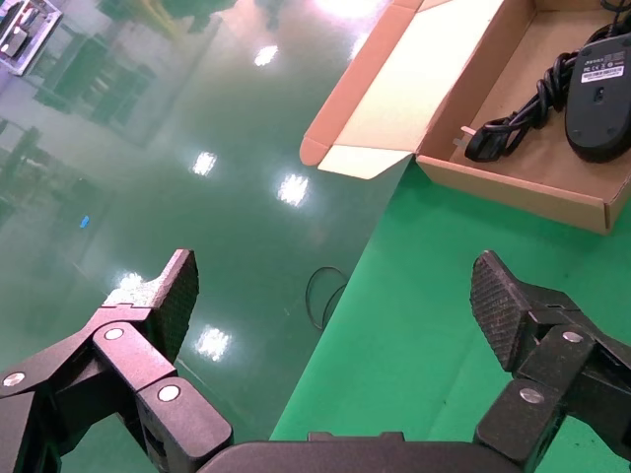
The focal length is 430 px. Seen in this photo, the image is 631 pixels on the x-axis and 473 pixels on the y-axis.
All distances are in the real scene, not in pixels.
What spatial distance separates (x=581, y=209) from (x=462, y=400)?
190 millimetres

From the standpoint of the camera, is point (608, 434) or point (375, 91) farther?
point (375, 91)

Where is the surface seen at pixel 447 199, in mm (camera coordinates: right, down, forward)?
(141, -40, 462)

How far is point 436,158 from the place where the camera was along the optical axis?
0.46 metres

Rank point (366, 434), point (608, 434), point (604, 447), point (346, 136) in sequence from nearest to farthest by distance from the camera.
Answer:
point (608, 434) → point (604, 447) → point (366, 434) → point (346, 136)

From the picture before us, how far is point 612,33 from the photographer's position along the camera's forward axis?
41.0 centimetres

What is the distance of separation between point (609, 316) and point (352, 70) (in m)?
0.45

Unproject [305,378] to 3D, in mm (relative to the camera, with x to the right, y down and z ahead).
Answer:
(-12, 158, 473)

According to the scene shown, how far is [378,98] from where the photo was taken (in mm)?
570

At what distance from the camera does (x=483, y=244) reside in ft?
1.38

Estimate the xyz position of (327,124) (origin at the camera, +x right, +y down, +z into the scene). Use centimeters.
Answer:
(1.7, -15.6, 60.0)

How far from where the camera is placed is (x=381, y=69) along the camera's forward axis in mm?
594

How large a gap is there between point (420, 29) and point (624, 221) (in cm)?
36.4

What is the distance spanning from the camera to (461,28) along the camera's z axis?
0.53m

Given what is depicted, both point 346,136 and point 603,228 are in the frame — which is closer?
point 603,228

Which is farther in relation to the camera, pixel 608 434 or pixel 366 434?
pixel 366 434

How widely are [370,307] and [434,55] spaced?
1.074 ft

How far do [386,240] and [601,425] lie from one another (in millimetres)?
382

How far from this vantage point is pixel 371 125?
0.56 m

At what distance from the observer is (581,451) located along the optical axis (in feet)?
1.05

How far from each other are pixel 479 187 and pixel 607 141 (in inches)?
4.36

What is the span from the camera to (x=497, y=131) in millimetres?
425

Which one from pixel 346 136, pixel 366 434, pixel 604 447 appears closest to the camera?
pixel 604 447
